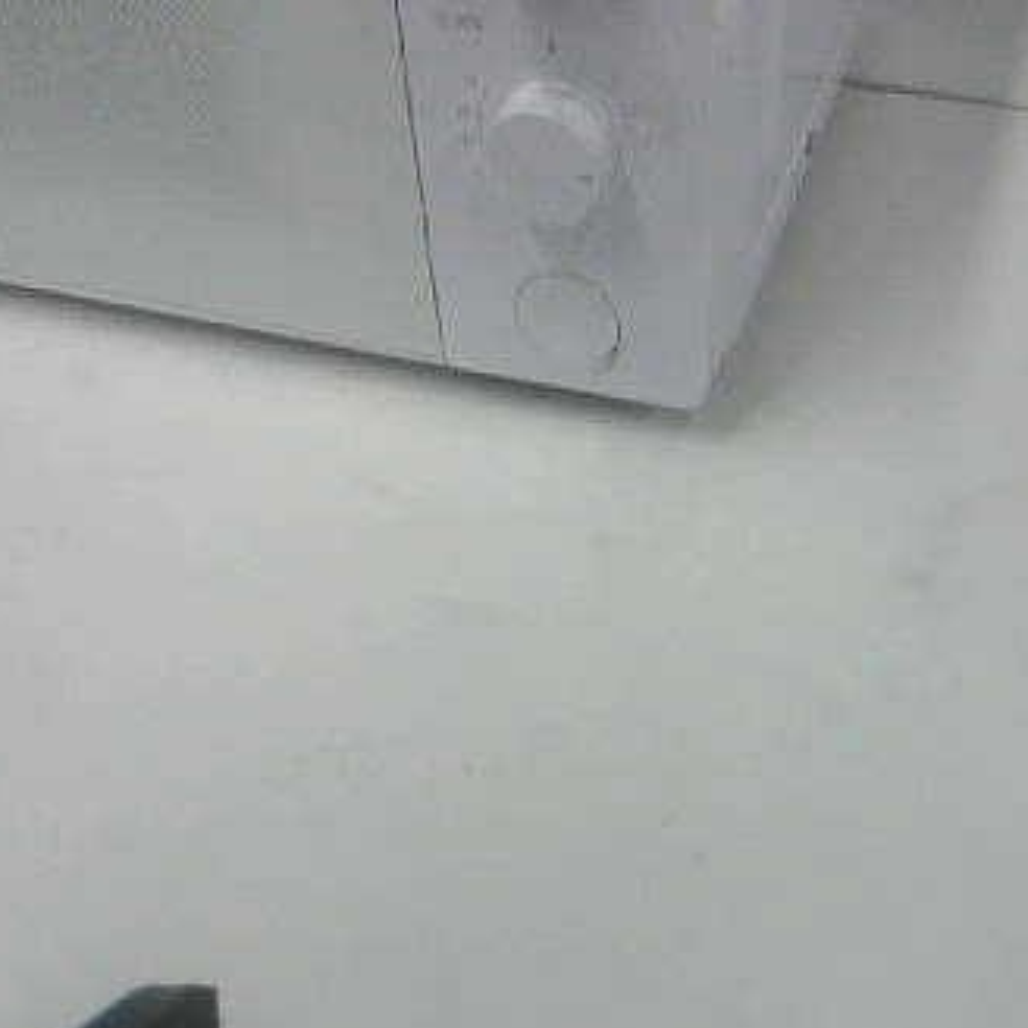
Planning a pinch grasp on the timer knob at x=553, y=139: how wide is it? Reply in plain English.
Somewhere near 3.6 centimeters.
